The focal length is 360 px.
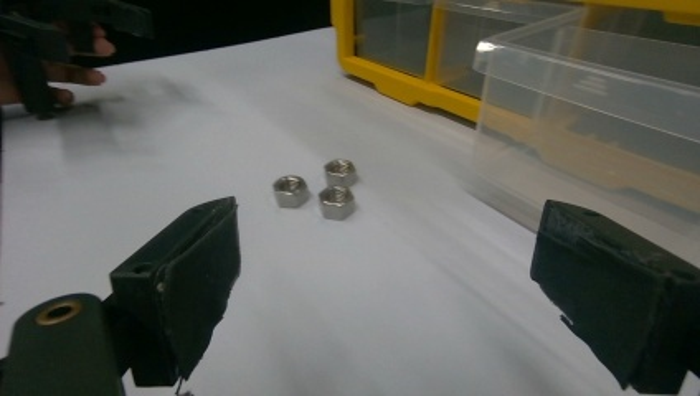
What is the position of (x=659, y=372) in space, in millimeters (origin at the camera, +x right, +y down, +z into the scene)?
(56, 31, 64)

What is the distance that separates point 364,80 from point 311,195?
0.231 meters

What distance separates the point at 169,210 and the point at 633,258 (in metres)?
0.244

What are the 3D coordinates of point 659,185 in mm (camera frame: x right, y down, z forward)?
(128, -5, 146)

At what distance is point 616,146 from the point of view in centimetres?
15.3

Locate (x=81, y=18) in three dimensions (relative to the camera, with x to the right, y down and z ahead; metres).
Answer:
(-0.232, -0.156, 0.309)

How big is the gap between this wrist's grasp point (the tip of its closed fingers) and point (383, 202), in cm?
12.9

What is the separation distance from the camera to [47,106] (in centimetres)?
32.6

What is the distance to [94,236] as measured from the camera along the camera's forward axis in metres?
0.219

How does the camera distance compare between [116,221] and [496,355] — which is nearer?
[496,355]

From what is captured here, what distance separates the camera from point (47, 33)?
24.5 cm

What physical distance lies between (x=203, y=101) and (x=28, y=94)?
14.5 cm

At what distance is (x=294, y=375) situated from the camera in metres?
0.149

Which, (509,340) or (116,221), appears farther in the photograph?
(116,221)

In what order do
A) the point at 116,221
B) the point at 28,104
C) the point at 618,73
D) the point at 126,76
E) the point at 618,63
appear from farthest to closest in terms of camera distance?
the point at 126,76 > the point at 28,104 > the point at 116,221 > the point at 618,63 > the point at 618,73

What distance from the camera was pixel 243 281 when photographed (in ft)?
0.622

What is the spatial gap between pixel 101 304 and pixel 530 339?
0.164 m

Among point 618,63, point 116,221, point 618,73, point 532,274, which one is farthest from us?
point 116,221

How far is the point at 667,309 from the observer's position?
0.198ft

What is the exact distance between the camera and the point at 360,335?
6.42 inches

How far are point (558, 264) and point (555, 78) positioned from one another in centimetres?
10.6

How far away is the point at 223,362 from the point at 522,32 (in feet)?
0.720

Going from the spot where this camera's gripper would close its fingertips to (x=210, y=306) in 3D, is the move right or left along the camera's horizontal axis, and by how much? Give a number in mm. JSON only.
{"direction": "left", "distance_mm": 39}

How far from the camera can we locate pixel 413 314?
171mm

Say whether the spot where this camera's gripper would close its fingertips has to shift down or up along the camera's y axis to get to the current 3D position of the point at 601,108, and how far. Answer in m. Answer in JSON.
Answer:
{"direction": "up", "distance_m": 0.045}

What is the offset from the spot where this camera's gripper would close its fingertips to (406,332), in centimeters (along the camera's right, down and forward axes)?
(1.8, 5.3, 5.1)

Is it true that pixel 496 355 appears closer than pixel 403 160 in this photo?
Yes
